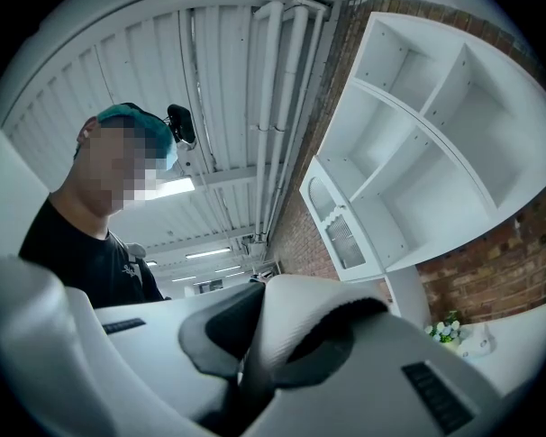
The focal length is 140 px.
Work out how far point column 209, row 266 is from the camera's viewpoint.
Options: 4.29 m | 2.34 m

4.29 m

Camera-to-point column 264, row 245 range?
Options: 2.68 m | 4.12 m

4.12 m

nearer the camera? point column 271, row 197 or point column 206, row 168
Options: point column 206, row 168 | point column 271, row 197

point column 206, row 168

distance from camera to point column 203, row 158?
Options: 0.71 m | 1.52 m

1.52 m

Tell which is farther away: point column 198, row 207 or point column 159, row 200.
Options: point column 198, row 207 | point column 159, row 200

point column 198, row 207

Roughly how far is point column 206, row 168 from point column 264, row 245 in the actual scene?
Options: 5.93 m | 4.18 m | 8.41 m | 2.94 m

2.94 m

